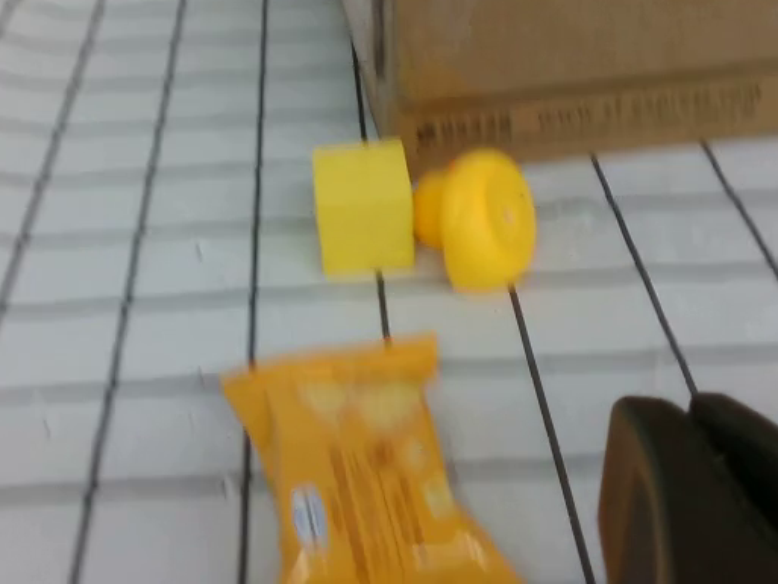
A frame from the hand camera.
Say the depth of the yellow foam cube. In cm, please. approx. 33.3cm
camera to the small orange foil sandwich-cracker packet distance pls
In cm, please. approx. 26.5cm
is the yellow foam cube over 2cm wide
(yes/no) yes
